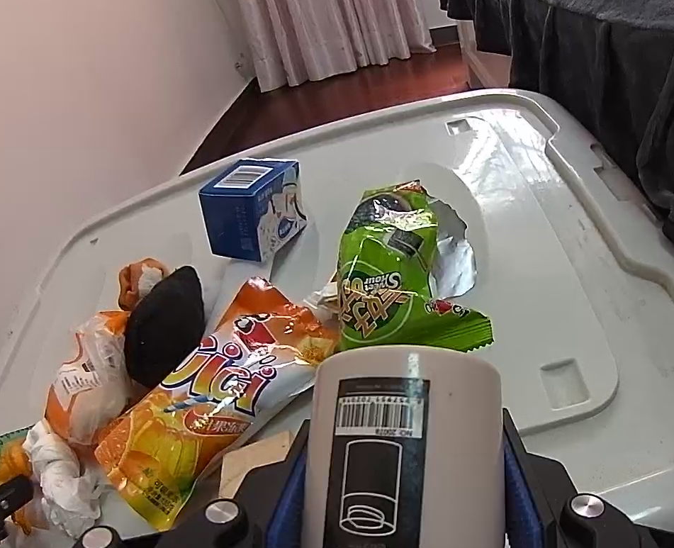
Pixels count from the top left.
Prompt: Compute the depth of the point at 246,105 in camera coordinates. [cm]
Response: 185.5

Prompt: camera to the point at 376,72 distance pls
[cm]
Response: 180.7

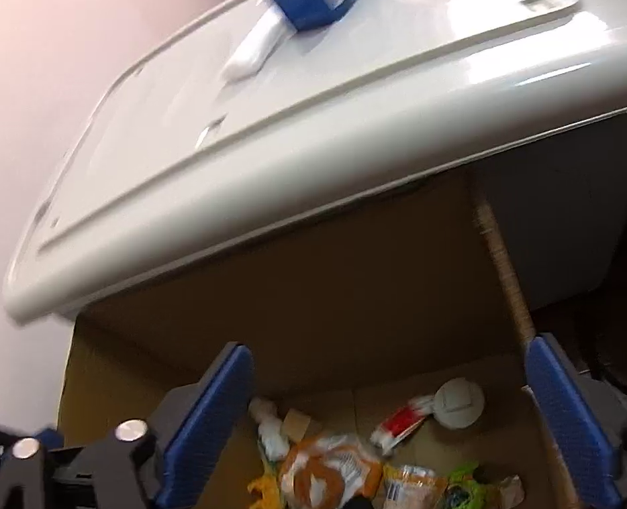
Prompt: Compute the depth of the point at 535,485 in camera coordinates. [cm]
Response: 32.8

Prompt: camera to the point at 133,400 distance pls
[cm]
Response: 36.9

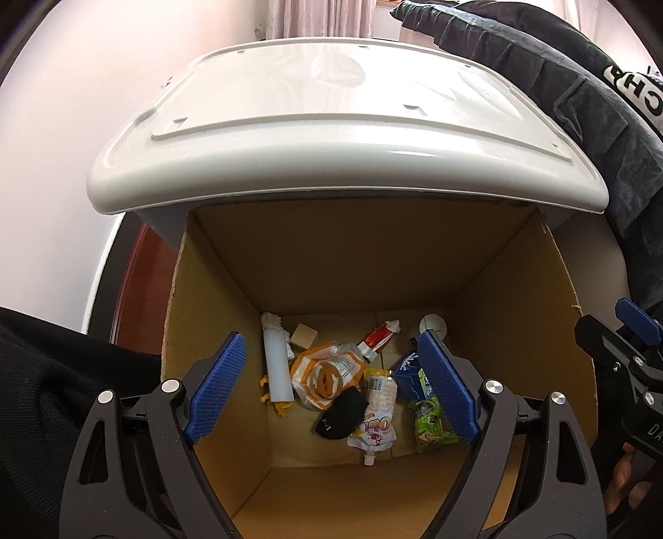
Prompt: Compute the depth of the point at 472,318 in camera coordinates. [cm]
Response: 36.6

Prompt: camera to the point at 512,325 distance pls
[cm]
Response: 26.7

